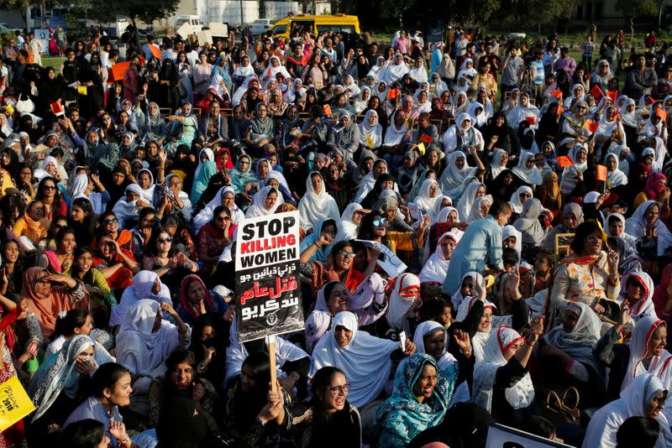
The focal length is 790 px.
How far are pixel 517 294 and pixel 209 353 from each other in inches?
95.6

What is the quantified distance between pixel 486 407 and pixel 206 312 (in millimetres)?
2351

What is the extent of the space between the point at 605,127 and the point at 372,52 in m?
5.88

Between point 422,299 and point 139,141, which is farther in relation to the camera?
point 139,141

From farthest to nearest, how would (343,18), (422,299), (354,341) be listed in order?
(343,18), (422,299), (354,341)

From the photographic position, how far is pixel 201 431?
430cm

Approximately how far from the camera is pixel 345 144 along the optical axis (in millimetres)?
11305

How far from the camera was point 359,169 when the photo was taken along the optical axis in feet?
34.7

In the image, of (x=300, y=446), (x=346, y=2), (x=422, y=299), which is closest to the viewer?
(x=300, y=446)

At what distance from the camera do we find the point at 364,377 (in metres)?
5.57

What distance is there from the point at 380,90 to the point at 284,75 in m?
1.75

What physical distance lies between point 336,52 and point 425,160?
772 centimetres

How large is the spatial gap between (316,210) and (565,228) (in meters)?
2.76

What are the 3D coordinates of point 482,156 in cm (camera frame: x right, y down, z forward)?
(210, -97, 1130)

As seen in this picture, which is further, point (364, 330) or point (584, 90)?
point (584, 90)

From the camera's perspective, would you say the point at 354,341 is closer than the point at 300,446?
No

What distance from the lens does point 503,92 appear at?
1566 centimetres

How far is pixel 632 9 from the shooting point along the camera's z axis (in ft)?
126

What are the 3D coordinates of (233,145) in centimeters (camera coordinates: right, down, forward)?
(-146, -111, 1118)

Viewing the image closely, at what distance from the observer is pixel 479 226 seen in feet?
22.5

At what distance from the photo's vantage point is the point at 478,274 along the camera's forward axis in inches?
245

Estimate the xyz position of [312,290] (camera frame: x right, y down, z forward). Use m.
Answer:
(-0.20, 0.57, 6.77)

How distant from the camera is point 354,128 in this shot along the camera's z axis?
448 inches
